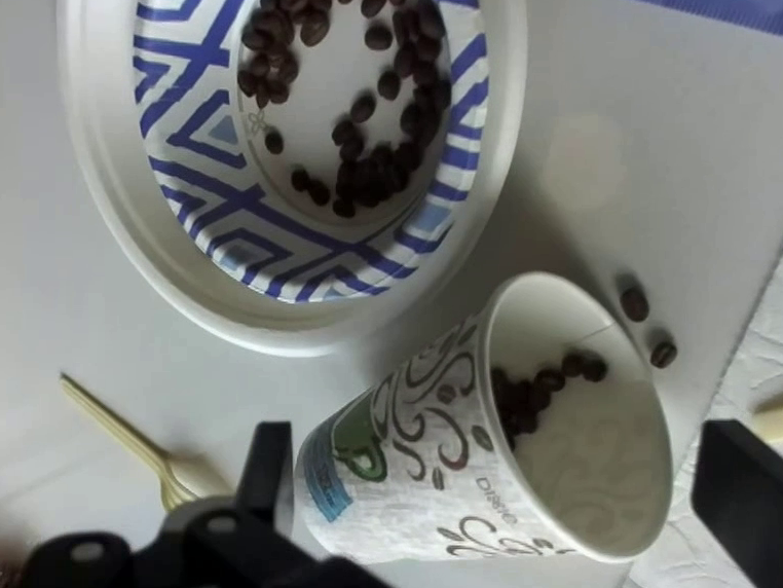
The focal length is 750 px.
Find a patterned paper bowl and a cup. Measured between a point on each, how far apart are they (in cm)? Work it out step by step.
Patterned paper bowl: pixel (307, 255), depth ≈ 29.4 cm
Cup: pixel (417, 486), depth ≈ 23.3 cm
Difference in the image plane ≈ 8.8 cm
Depth difference = 29.4 - 23.3 = 6.1 cm
Distance = √(difference in the image plane² + depth difference²) = √(8.8² + 6.1²) = 10.7 cm
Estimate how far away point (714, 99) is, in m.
0.220
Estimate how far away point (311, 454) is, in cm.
28.8
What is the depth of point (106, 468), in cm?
46.0
